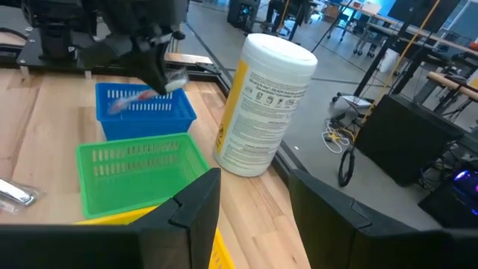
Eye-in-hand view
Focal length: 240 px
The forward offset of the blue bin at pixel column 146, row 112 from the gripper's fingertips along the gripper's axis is 36.9 cm.
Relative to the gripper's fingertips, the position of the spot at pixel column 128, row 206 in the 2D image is lower.
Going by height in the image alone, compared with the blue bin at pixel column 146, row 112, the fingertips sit lower.
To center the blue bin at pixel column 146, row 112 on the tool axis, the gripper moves 19.2 cm to the left and 7.0 cm down.
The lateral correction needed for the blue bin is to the left.
